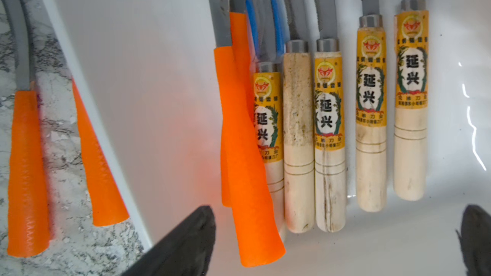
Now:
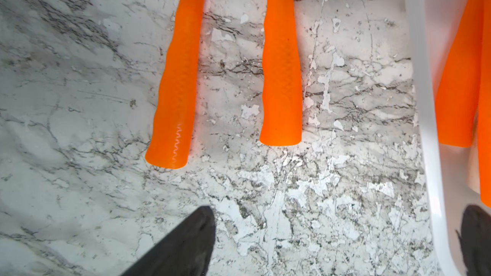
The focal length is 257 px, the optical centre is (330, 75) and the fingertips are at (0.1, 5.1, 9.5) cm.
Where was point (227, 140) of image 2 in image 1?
[80, 222]
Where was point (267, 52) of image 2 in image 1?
[83, 148]
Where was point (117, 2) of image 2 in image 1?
out of view
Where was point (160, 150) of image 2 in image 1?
[16, 242]
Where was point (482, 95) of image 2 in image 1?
[228, 166]
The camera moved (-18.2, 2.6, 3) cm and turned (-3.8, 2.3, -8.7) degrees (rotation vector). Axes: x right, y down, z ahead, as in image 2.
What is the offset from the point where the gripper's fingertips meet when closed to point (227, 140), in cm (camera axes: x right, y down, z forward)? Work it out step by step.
Same point in image 1: (80, 222)
Lens distortion: small
Without the rotation = (80, 222) rotated by (3.8, -2.3, 8.7) degrees = (49, 166)
Shift in x = 49 − 227 = -178 px
Pixels from centre = 49 − 330 = -281 px
Depth = (focal length × move right − pixels from centre × move ahead) / shift = (257 × (-18.2) − (-281) × 3) / (-178) = (-4677.4 − (-843)) / (-178) = -3834.4 / (-178) = 21.5 cm
Right of the camera ≈ -8.7 cm
Down from the camera ≈ 5.1 cm
From the fingertips = (right, down, depth) − fingertips = (-8.7, 5.1, 21.5) − (0.1, 5.1, 9.5) = (-8.8, 0.0, 12.0) cm
Between the fingers? no
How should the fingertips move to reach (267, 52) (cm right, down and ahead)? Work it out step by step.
Same point in image 1: (83, 148)
Lens distortion: small
Without the rotation = (83, 148) rotated by (3.8, -2.3, 8.7) degrees = (58, 93)
Shift in x = 58 − 267 = -209 px
Pixels from centre = 58 − 330 = -272 px
Depth = (focal length × move right − pixels from centre × move ahead) / shift = (257 × (-18.2) − (-272) × 3) / (-209) = (-4677.4 − (-816)) / (-209) = -3861.4 / (-209) = 18.5 cm
Right of the camera = (x − centre x) × depth / focal length = (267 − 330) × 18.5 / 257 = -4.5 cm
Down from the camera = (y − centre y) × depth / focal length = (52 − 75) × 18.5 / 257 = -1.7 cm
From the fingertips = (right, down, depth) − fingertips = (-4.5, -1.7, 18.5) − (0.1, 5.1, 9.5) = (-4.6, -6.8, 9.0) cm
Between the fingers? no
